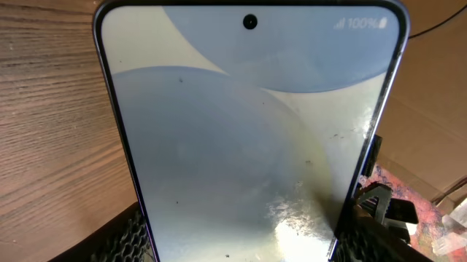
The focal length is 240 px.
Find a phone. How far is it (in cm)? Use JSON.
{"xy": [249, 80], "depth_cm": 6.2}
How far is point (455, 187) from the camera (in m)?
0.697
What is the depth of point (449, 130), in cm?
66.6
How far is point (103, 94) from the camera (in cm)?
18.1
